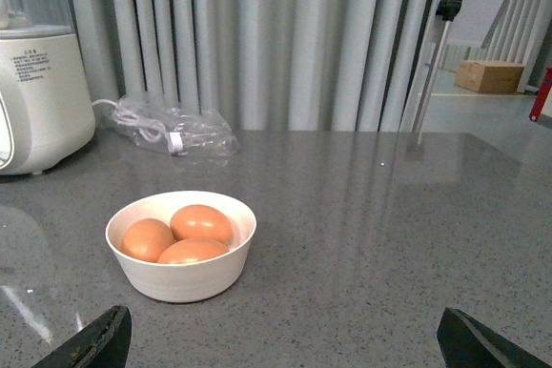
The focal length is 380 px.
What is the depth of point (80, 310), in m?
0.286
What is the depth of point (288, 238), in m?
0.379
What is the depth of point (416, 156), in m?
0.597
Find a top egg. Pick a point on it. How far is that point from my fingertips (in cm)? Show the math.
Where the fingertips would meet: at (277, 318), depth ≈ 10.0 cm
Top egg: at (194, 221), depth ≈ 32.8 cm
Forward = object depth − fingertip depth = 32.8 − 10.0 = 22.8 cm
Right of the fingertips ≈ -5.3 cm
Down from the fingertips ≈ -3.3 cm
Distance = √(forward² + right² + down²) = √(22.8² + (-5.3)² + (-3.3)²) = 23.6 cm
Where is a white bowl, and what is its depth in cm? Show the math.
Pixel: (177, 283)
Edge pixels: (110, 246), (249, 246)
Apparent size = 249 − 110 = 139 px
Actual size ≈ 10.7 cm
Distance from the camera = focal length × actual size / apparent size = 380 × 10.7 / 139 = 29.3 cm
